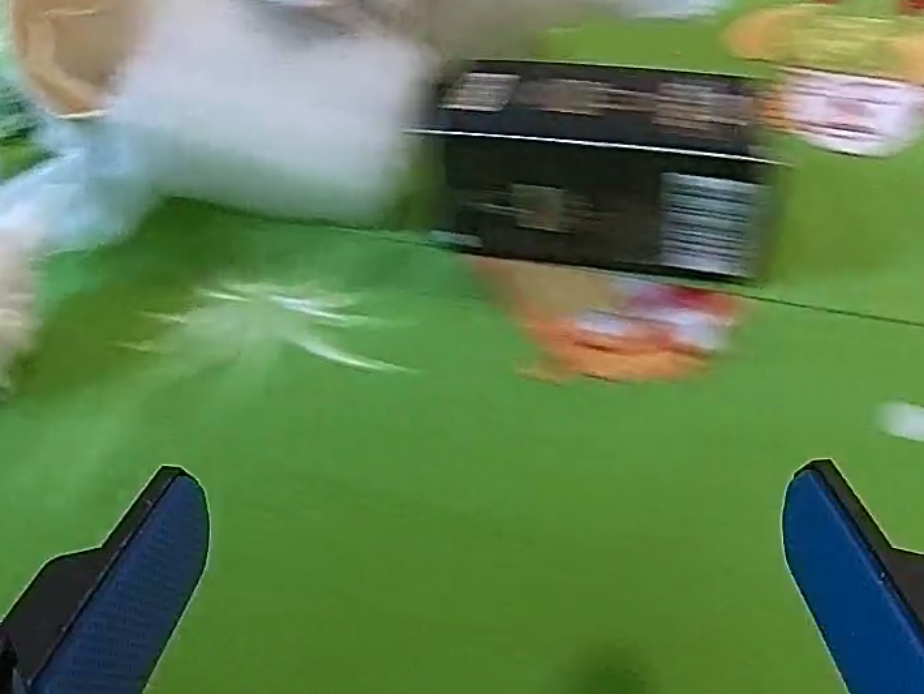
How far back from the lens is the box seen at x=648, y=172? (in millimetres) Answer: around 177 millimetres
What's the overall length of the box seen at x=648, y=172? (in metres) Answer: around 0.078 metres
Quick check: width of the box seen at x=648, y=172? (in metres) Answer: around 0.050 metres
